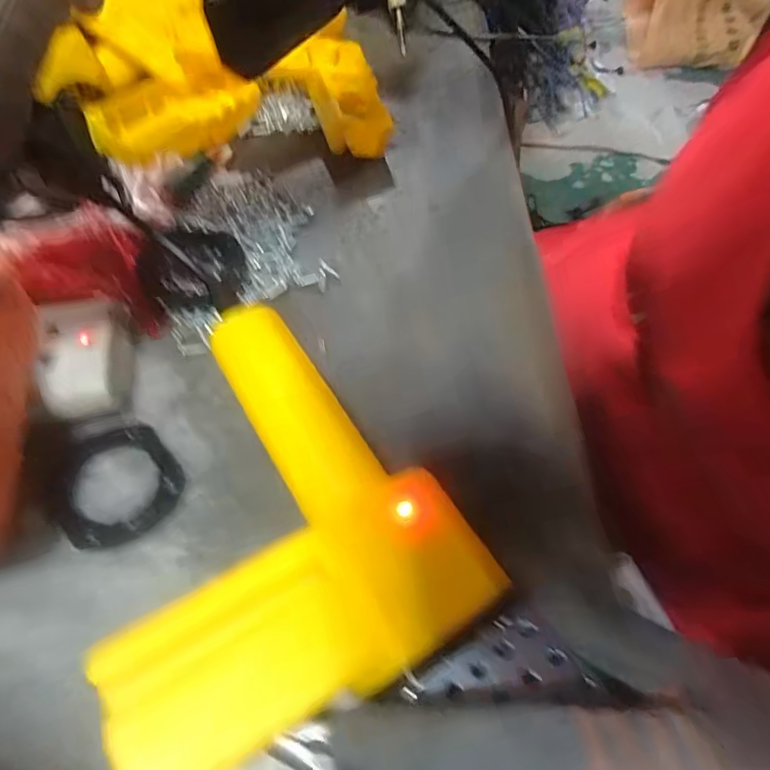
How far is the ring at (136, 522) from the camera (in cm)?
22.0
